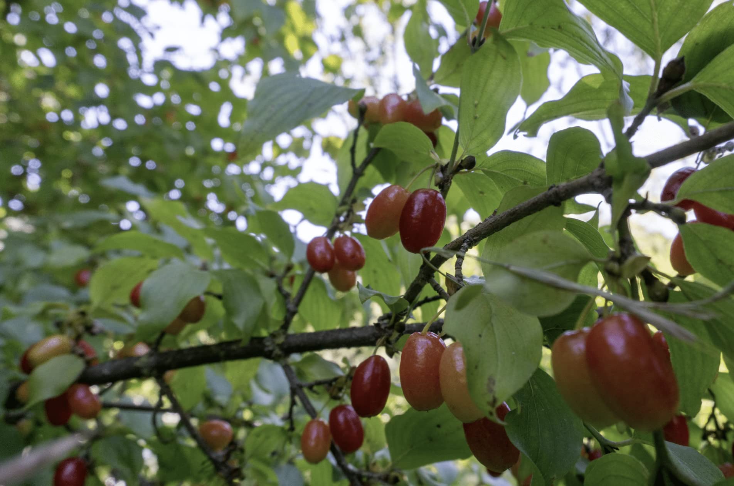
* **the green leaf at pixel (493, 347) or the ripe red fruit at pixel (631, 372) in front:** the ripe red fruit
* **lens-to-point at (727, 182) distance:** 0.12m
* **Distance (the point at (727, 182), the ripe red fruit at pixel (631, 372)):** 0.05m
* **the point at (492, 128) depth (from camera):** 0.16m
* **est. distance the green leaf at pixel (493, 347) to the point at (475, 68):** 0.08m
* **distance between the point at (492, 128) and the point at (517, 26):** 0.03m
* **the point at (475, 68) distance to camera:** 0.16m
